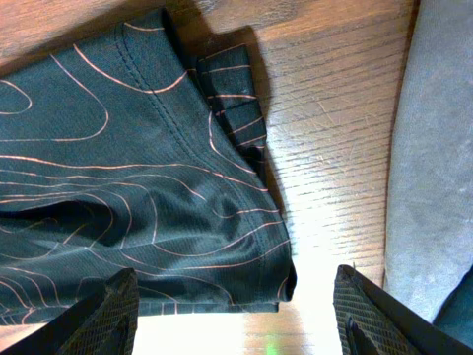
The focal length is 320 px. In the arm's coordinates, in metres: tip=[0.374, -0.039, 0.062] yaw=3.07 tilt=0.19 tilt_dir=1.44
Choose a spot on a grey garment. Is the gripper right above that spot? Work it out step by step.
Grey garment: at (471, 143)
Where the gripper would land: (235, 178)
Error right in the image ≈ 0.098 m
Error up in the image ≈ 0.019 m
Image right, in the arm's axes = (cos(yaw), sin(yaw)) = (cos(3.07), sin(3.07)) = (-0.997, 0.072)
Image up, in the arm's axes = (-sin(yaw), cos(yaw)) = (-0.072, -0.997)
Move = error right × image right + error up × image up = 0.098 × (-0.997, 0.072) + 0.019 × (-0.072, -0.997) = (-0.099, -0.012) m
Target = tip + move = (0.374, -0.039) + (-0.099, -0.012) = (0.275, -0.051) m
Length of the move = √((-0.099)² + (-0.012)²) = 0.100 m
Lined up (within 0.02 m)? 0.100 ≥ 0.02, so no
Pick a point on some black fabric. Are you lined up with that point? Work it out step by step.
Black fabric: at (91, 180)
Where the gripper would land: (235, 178)
Error right in the image ≈ -0.070 m
Error up in the image ≈ -0.007 m
Image right, in the arm's axes = (cos(yaw), sin(yaw)) = (cos(3.07), sin(3.07)) = (-0.997, 0.072)
Image up, in the arm's axes = (-sin(yaw), cos(yaw)) = (-0.072, -0.997)
Move = error right × image right + error up × image up = -0.070 × (-0.997, 0.072) + (-0.007) × (-0.072, -0.997) = (0.070, 0.002) m
Target = tip + move = (0.374, -0.039) + (0.070, 0.002) = (0.444, -0.037) m
Length of the move = √(0.070² + 0.002²) = 0.070 m
Lined up (within 0.02 m)? 0.070 ≥ 0.02, so no
